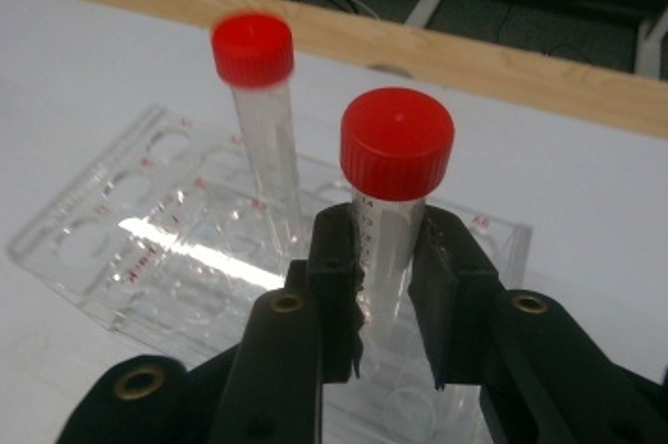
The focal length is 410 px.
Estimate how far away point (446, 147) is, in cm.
6.0
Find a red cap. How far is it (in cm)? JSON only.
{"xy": [397, 128], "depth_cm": 6.0}
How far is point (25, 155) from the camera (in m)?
0.251
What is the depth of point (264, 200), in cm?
14.4
